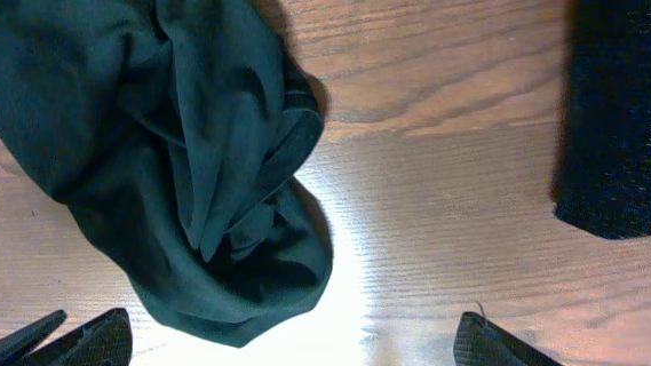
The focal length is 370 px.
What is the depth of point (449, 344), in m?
0.338
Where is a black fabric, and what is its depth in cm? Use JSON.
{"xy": [142, 97], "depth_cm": 26.1}
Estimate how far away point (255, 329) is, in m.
0.343
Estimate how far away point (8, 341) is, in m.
0.216
